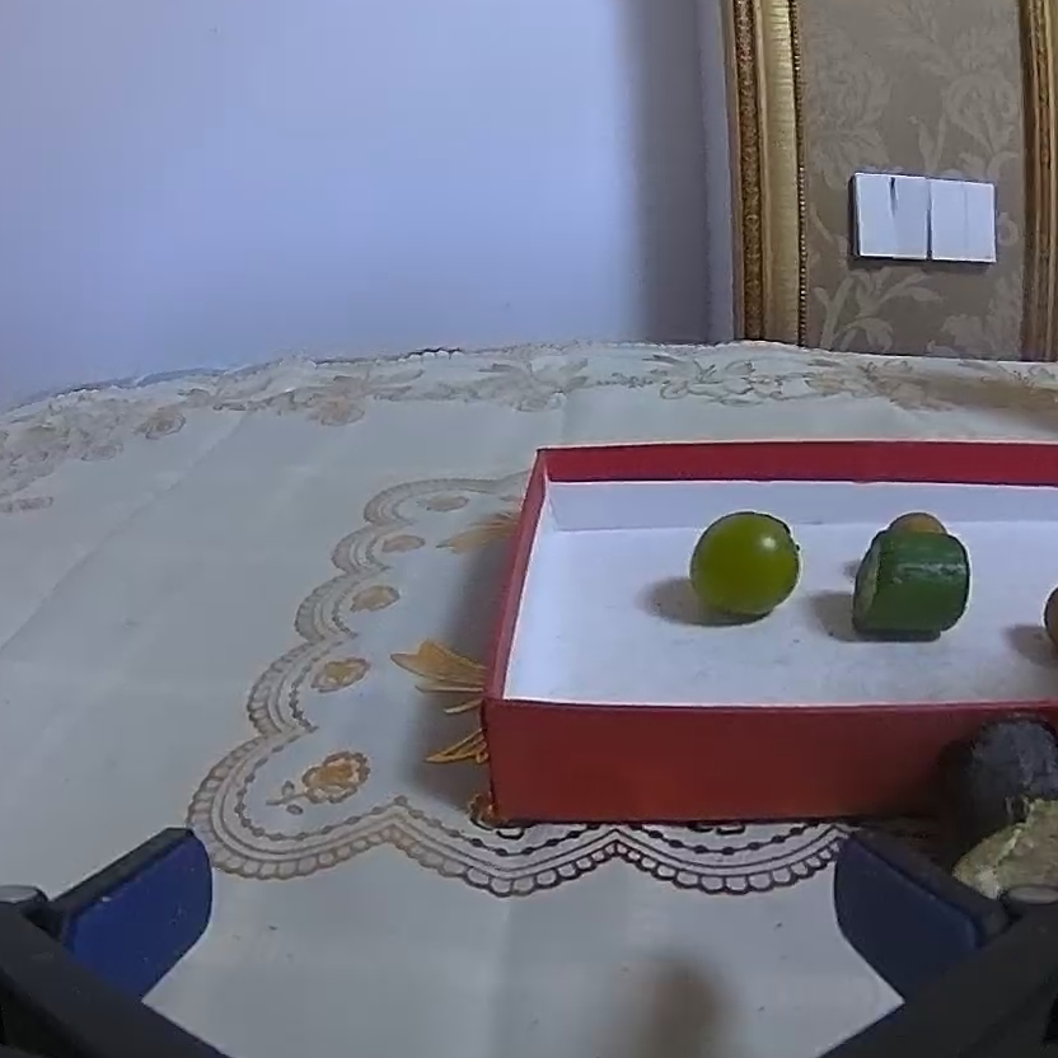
teleop here, will the green round fruit at pixel <744, 557> fit between the pads at 7 centimetres open? Yes or no? Answer: Yes
Compute the depth of the cloth at pixel <215, 603> in camera coordinates. Tell me briefly. Answer: That's 34.4 centimetres.
How far into the scene is the green round fruit at pixel <744, 557>, counting from the camera? Tell me briefly. Answer: Its depth is about 28.9 centimetres.
